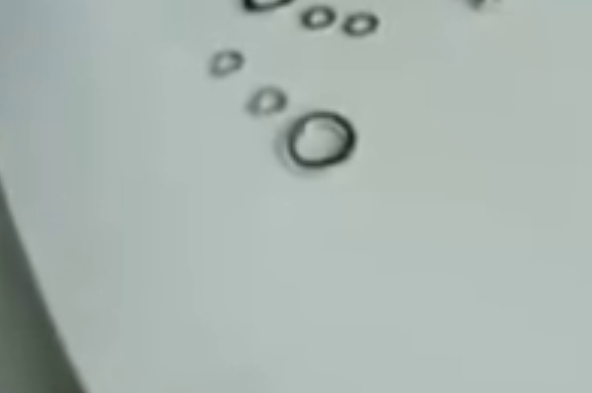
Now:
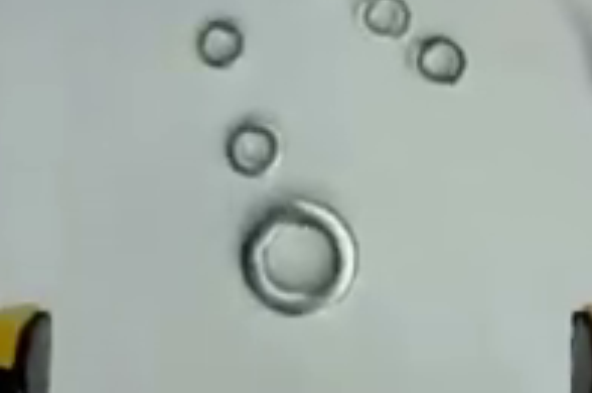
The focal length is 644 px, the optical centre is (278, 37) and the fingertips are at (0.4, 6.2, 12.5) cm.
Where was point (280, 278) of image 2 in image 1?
[316, 155]
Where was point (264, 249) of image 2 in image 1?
[302, 140]
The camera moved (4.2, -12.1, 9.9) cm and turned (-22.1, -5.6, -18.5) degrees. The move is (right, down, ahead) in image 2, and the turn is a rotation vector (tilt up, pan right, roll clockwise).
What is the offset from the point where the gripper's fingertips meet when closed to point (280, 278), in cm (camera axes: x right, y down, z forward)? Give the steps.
Same point in image 1: (316, 155)
Lens distortion: large, but it mostly cancels out here
With the camera's turn undone = (316, 155) rotated by (22.1, 5.6, 18.5) degrees = (380, -76)
Shift in y = -76 - 278 = -354 px
Pixels from centre = -76 - 37 = -113 px
Depth = (focal length * move down - pixels from centre * move ahead) / shift = (644 * (-12.1) - (-113) * 9.9) / (-354) = (-7792.4 - (-1118.7)) / (-354) = -6673.7 / (-354) = 18.9 cm
Right of the camera ~ 0.1 cm
Down from the camera ~ 7.4 cm
Offset = (right, down, depth) - fingertips = (0.1, 7.4, 18.9) - (0.4, 6.2, 12.5) = (-0.3, 1.2, 6.4) cm
Between the fingers? no
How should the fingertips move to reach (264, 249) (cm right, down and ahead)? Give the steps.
Same point in image 1: (302, 140)
Lens distortion: small
With the camera's turn undone = (302, 140) rotated by (22.1, 5.6, 18.5) degrees = (372, -95)
Shift in y = -95 - 249 = -344 px
Pixels from centre = -95 - 37 = -132 px
Depth = (focal length * move down - pixels from centre * move ahead) / shift = (644 * (-12.1) - (-132) * 9.9) / (-344) = (-7792.4 - (-1306.8)) / (-344) = -6485.6 / (-344) = 18.9 cm
Right of the camera ~ -0.4 cm
Down from the camera ~ 6.4 cm
Offset = (right, down, depth) - fingertips = (-0.4, 6.4, 18.9) - (0.4, 6.2, 12.5) = (-0.8, 0.2, 6.4) cm
Between the fingers? no
